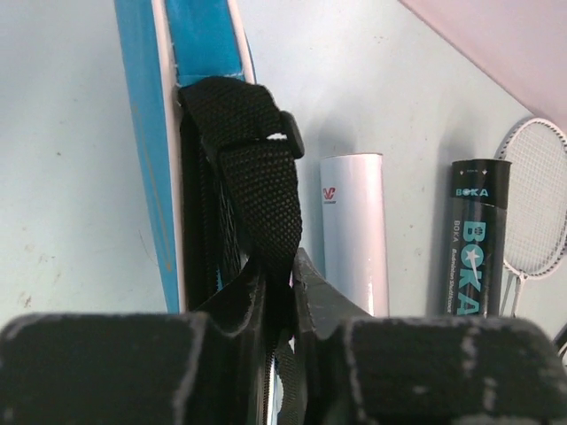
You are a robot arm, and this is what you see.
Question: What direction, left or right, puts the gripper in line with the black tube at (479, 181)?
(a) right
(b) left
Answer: (a)

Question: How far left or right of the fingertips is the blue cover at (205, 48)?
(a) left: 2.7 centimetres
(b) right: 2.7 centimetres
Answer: (a)

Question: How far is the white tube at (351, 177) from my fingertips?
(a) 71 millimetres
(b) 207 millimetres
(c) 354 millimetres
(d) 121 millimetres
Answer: (b)

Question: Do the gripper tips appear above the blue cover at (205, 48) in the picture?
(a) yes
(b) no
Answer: (b)

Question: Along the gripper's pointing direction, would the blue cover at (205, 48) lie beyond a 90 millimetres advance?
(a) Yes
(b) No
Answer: (b)

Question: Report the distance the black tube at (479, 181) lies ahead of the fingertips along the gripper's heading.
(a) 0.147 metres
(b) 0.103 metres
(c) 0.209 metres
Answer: (c)

